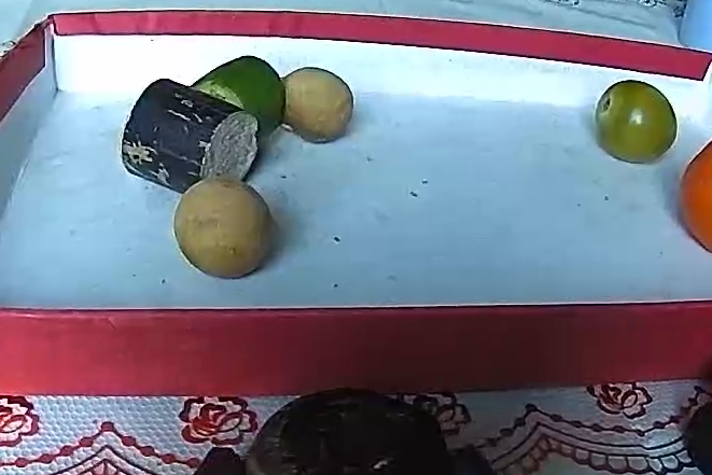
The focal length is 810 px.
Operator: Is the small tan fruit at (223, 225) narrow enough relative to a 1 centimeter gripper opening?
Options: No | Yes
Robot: No
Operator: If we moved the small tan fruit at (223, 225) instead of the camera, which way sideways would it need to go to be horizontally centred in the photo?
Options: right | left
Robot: right
